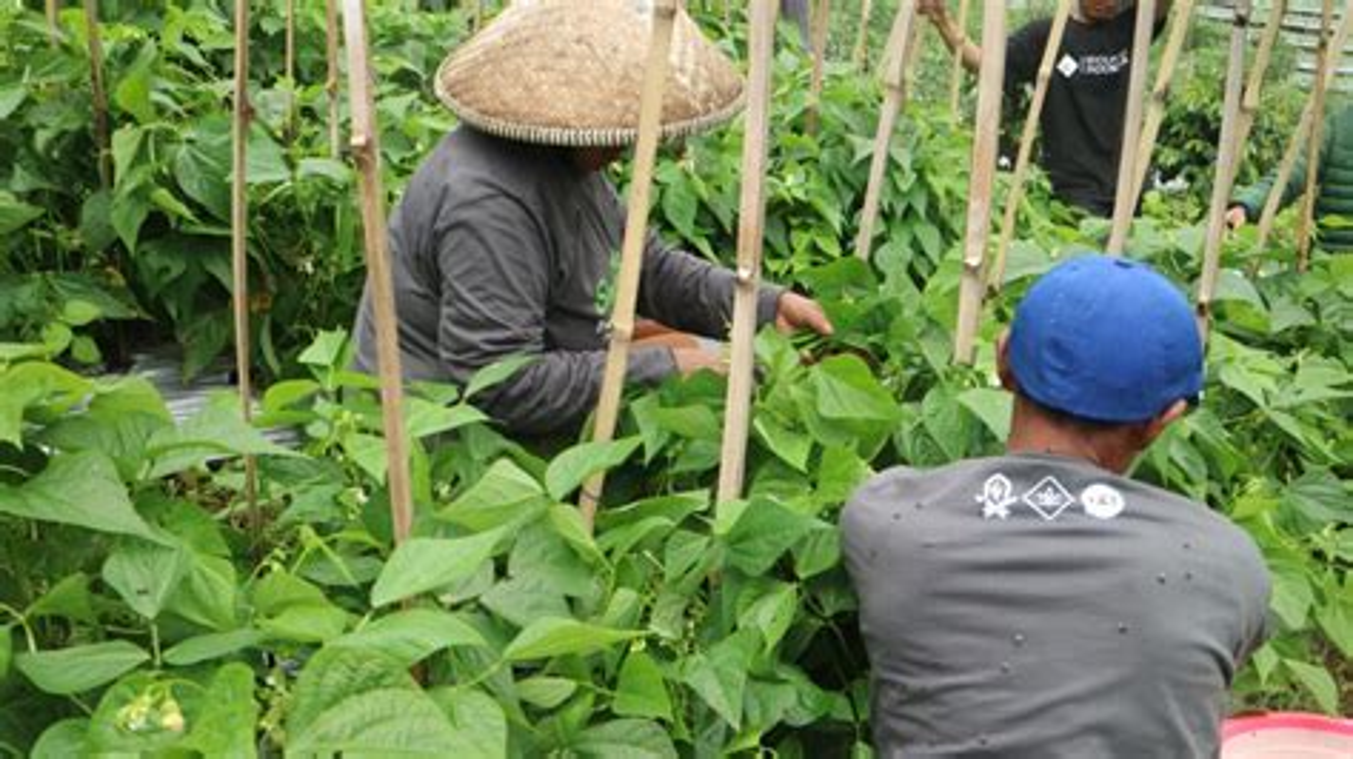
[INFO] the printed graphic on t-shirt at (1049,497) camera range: 2.2 m.
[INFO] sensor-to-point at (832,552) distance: 2.3 m.
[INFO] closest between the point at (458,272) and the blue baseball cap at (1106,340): The blue baseball cap at (1106,340).
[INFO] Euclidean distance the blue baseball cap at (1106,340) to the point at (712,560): 0.4 m.
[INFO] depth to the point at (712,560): 2.3 m.
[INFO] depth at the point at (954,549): 2.2 m.
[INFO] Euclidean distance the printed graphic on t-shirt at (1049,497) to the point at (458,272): 0.9 m.
